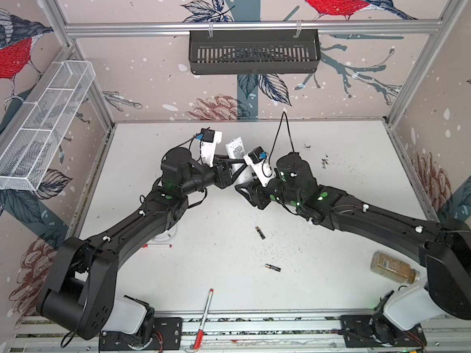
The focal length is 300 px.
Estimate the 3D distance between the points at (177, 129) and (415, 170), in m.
0.949
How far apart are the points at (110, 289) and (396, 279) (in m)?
0.739
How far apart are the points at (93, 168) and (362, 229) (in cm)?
102.1
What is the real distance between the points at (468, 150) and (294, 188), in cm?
57.0
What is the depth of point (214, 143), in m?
0.736
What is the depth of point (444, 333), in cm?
75.5
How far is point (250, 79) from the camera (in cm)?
116.0
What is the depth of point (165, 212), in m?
0.609
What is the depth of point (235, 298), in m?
0.801
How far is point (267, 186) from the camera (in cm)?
72.4
